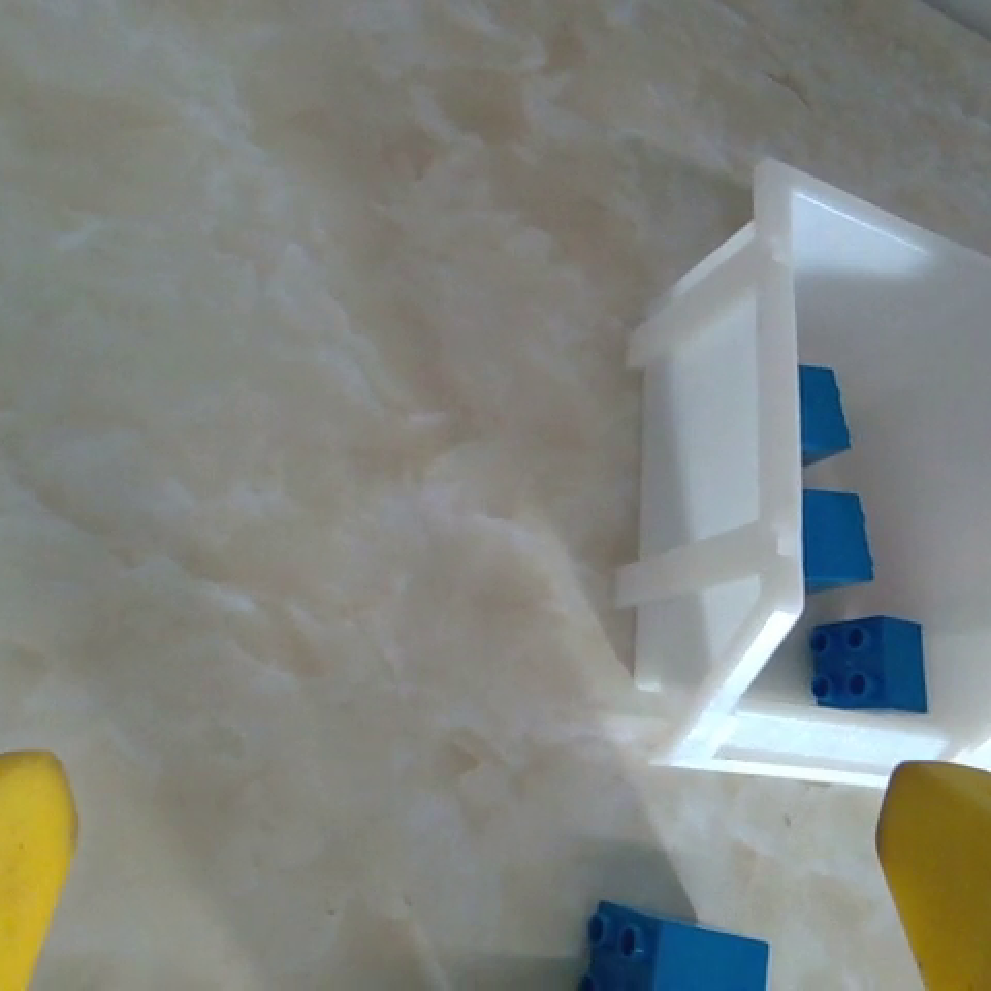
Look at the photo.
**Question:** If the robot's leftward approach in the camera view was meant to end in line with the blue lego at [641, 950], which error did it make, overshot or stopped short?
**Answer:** Overshot.

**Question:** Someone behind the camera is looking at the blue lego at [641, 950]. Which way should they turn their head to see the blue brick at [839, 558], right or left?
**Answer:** Right.

